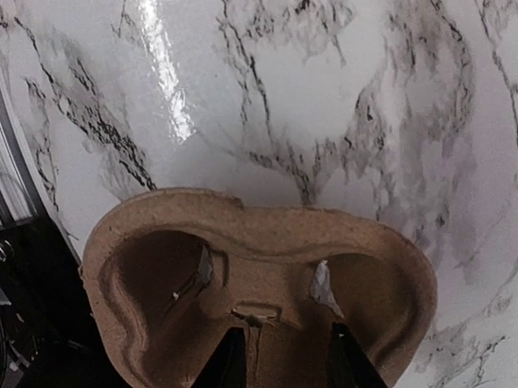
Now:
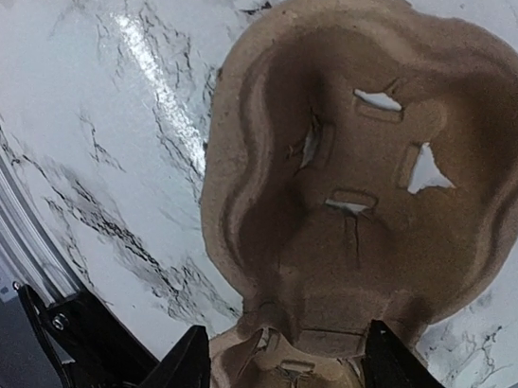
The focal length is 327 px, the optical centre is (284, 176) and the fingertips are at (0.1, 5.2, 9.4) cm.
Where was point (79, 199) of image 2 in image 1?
[73, 85]
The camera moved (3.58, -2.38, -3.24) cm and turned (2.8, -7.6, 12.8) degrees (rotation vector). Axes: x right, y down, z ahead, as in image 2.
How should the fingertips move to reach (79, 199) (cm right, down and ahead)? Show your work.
Same point in image 1: (73, 85)
Lens distortion: too large to triangulate
Depth by eye ≈ 14.5 cm
Right of the camera ≈ -10.5 cm
Down from the camera ≈ 1.1 cm
Offset = (right, down, depth) - fingertips = (-10.5, 1.1, 14.5) - (0.1, 5.2, 9.4) = (-10.6, -4.1, 5.1) cm
Between the fingers? no
